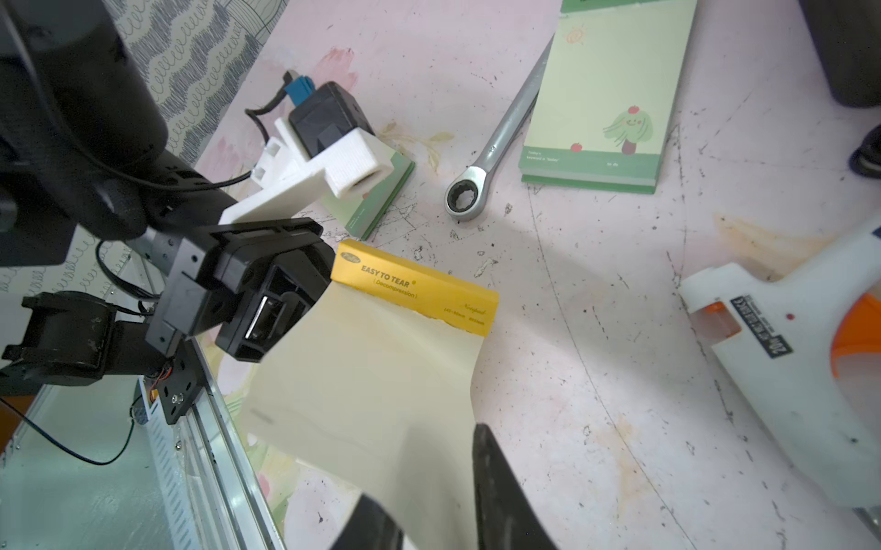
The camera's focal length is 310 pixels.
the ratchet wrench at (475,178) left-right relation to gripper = right
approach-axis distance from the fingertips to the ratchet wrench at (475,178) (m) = 0.21
